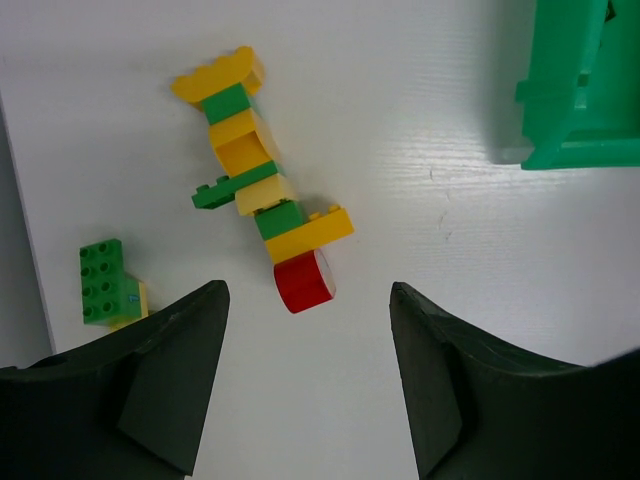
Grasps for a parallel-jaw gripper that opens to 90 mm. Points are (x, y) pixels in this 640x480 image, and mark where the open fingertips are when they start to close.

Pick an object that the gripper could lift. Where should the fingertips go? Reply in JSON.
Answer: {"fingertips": [[76, 295], [147, 267]]}

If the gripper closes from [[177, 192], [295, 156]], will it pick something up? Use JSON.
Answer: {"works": true}

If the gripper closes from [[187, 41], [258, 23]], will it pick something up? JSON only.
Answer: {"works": false, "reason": "misses"}

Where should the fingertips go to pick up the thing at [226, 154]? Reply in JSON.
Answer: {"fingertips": [[203, 141], [280, 122]]}

